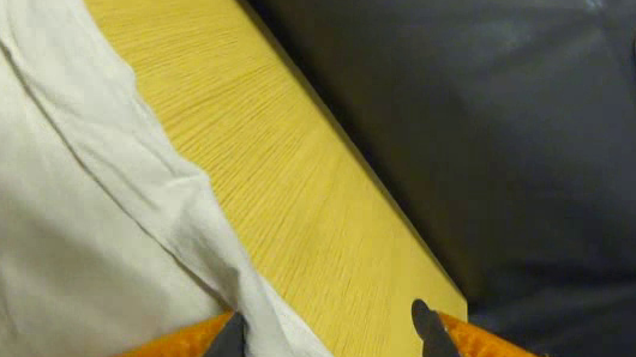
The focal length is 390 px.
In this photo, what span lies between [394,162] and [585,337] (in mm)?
545

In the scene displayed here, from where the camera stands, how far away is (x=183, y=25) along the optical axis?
0.275 metres

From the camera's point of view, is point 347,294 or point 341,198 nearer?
point 347,294

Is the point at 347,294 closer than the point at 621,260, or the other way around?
the point at 347,294

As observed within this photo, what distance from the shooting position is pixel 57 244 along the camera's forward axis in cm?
12.4

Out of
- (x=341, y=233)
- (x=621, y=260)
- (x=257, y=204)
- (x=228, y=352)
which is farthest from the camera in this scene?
(x=621, y=260)

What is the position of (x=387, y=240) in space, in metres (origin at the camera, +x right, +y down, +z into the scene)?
(0.075, 0.077, 0.416)

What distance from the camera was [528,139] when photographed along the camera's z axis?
0.399 m

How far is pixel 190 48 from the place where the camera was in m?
0.272

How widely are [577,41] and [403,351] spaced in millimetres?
412

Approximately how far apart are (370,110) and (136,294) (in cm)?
36.2

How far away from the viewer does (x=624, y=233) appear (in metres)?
0.427

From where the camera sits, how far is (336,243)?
32.5cm

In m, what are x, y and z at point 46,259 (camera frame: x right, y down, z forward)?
(-0.102, 0.036, 0.117)

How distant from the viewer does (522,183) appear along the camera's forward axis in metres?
0.429

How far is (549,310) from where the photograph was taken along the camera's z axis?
0.521 metres

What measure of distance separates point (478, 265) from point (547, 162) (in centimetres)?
20.0

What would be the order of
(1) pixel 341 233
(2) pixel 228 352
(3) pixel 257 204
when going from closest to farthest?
(2) pixel 228 352
(3) pixel 257 204
(1) pixel 341 233

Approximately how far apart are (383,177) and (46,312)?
1.382ft

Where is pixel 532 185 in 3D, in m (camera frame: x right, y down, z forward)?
(0.263, 0.012, 0.425)

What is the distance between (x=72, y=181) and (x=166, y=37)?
0.529 feet

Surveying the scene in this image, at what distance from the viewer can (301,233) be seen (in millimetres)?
290

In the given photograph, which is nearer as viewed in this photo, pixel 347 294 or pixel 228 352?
pixel 228 352
